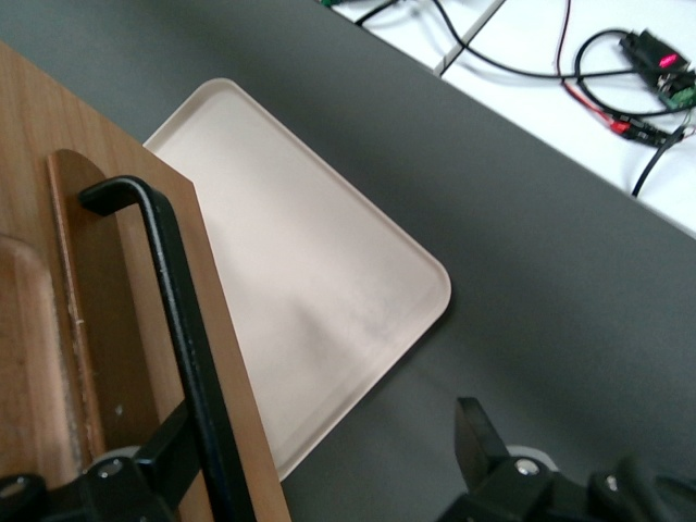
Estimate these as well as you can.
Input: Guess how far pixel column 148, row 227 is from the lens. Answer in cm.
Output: Pixel column 148, row 227 sits about 14.6cm away.
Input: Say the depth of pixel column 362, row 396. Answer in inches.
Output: 15.3in from the camera.
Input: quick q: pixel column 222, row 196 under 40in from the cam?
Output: Yes
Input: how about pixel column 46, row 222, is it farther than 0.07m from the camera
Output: Yes
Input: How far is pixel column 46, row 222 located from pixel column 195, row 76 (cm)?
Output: 43.9cm
